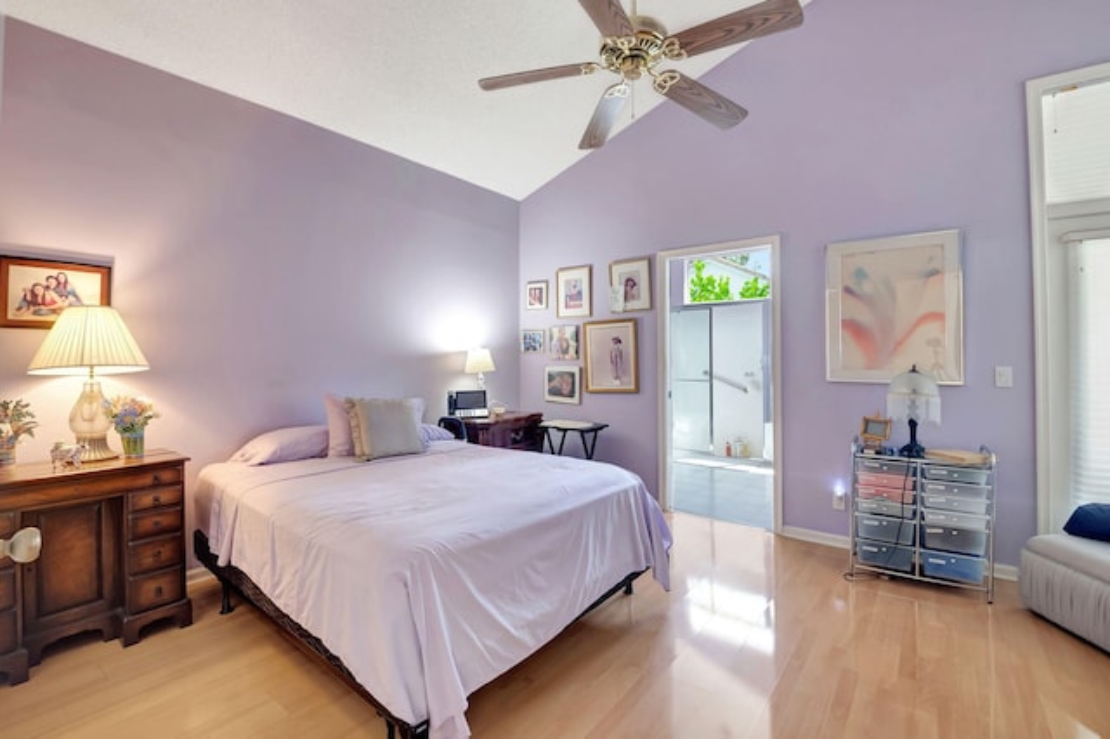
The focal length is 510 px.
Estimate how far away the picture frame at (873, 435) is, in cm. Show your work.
Opposite edges: (877, 415), (877, 450)
True size ≈ 22.2 cm
Apparent size = 450 − 415 = 35 px
Distance = focal length × true size / apparent size = 510 × 22.2 / 35 = 323.5 cm
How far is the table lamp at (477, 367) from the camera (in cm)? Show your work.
Opposite edges: (480, 346), (480, 388)
True size ≈ 37.7 cm
Apparent size = 388 − 346 = 42 px
Distance = focal length × true size / apparent size = 510 × 37.7 / 42 = 457.8 cm
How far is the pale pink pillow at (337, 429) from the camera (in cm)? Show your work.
Opposite edges: (337, 395), (341, 457)
True size ≈ 39.0 cm
Apparent size = √((341 − 337)² + (457 − 395)²) = 62 px
Distance = focal length × true size / apparent size = 510 × 39.0 / 62 = 320.8 cm
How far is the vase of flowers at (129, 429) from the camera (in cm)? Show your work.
Opposite edges: (131, 395), (131, 457)
True size ≈ 31.0 cm
Apparent size = 457 − 395 = 62 px
Distance = focal length × true size / apparent size = 510 × 31.0 / 62 = 255.0 cm
